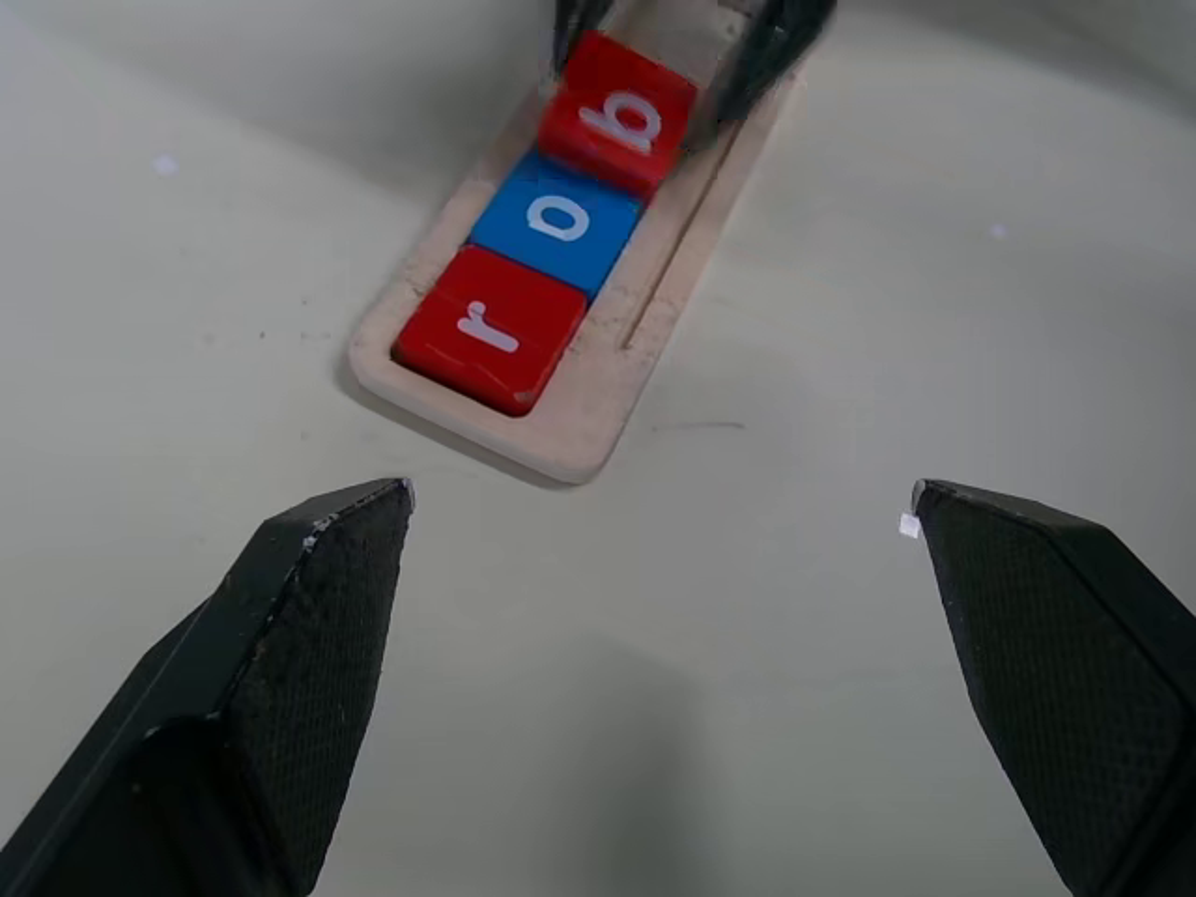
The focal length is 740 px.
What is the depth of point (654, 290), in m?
0.170
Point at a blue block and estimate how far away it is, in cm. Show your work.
Location: (557, 223)
Edges: (497, 192), (620, 253)
Size in pixels = √((620 − 497)² + (253 − 192)²) = 137 px
Actual size ≈ 3.2 cm
Depth = focal length × actual size ÷ size in pixels = 740 × 3.2 ÷ 137 = 17.3 cm
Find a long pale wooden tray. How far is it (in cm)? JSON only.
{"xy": [567, 438], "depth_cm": 15.2}
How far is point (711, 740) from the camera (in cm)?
13.1
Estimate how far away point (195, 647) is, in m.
0.062
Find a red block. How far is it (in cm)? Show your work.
Location: (617, 120)
Edges: (560, 87), (679, 146)
Size in pixels = √((679 − 560)² + (146 − 87)²) = 133 px
Actual size ≈ 3.2 cm
Depth = focal length × actual size ÷ size in pixels = 740 × 3.2 ÷ 133 = 17.8 cm
